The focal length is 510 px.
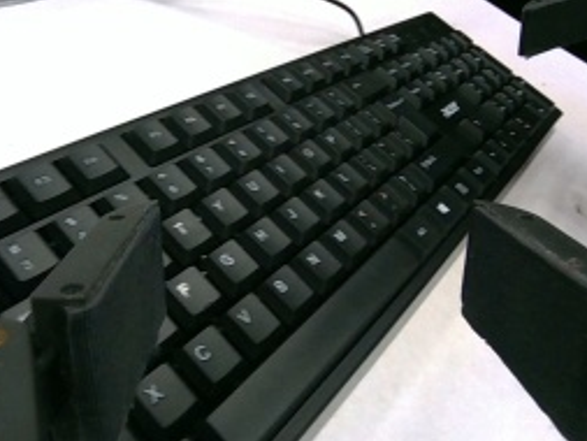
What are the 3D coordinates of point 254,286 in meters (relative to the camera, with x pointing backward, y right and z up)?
(-0.177, -0.014, -0.023)

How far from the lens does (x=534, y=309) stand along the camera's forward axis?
82 millimetres

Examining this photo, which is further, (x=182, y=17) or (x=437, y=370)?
(x=182, y=17)

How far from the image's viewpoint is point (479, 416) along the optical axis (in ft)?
0.65

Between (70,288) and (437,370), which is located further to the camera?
(437,370)

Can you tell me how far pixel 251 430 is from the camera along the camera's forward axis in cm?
14.4

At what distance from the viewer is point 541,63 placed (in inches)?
18.16

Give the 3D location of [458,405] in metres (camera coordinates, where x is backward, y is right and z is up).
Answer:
(-0.197, 0.063, -0.070)

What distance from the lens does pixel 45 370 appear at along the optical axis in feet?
0.20

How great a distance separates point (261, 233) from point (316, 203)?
0.03 metres

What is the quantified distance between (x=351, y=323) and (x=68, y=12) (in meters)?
0.22

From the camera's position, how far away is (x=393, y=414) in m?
0.18

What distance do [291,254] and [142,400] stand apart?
7.7cm

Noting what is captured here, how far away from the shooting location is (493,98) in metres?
0.34

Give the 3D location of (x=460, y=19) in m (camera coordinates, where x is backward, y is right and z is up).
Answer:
(-0.460, 0.153, 0.185)

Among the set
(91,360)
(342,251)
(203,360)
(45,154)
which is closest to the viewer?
(91,360)

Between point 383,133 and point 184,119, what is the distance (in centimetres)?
10.9

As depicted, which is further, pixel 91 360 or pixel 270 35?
pixel 270 35

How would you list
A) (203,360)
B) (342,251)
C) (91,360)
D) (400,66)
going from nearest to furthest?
1. (91,360)
2. (203,360)
3. (342,251)
4. (400,66)

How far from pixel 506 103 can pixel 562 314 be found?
0.971 ft

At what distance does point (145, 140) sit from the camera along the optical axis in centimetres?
19.1

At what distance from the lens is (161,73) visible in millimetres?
257

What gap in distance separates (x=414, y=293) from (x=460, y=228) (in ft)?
0.17
